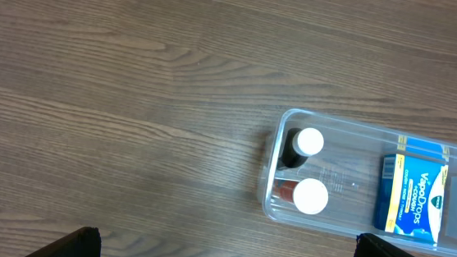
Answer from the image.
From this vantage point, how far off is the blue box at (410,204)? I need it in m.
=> 0.372 m
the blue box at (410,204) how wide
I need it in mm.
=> 88 mm
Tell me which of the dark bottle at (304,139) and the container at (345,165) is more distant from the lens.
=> the container
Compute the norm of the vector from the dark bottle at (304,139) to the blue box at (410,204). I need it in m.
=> 0.213 m
